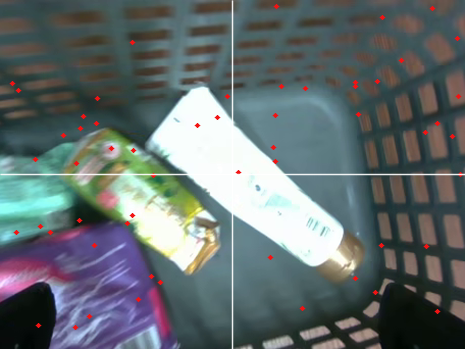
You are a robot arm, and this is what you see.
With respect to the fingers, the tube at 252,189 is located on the right.
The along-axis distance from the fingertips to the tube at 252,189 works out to 19.1cm.
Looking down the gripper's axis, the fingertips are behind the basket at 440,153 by 16.4cm.
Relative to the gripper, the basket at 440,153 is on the right.
